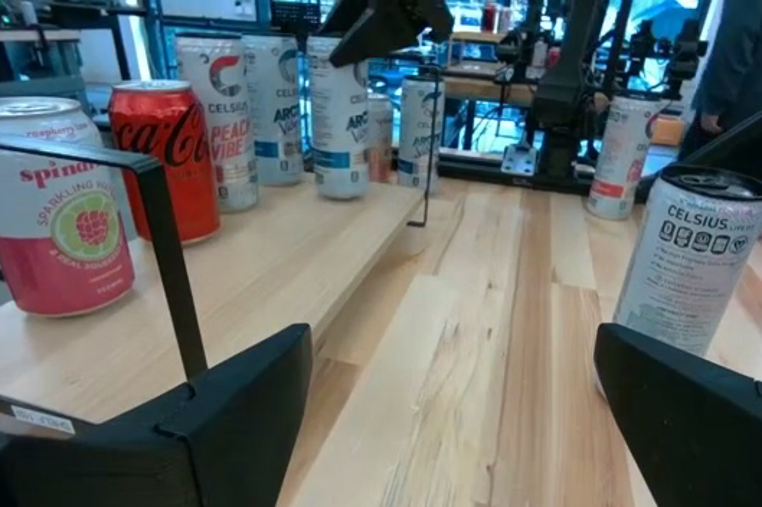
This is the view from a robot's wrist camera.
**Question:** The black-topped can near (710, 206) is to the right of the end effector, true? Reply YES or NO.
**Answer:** YES

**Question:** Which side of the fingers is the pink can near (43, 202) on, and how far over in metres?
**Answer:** Left: 0.202 m

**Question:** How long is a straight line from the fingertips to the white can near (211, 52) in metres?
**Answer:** Approximately 0.376 m

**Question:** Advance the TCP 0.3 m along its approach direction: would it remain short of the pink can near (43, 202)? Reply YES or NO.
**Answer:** NO

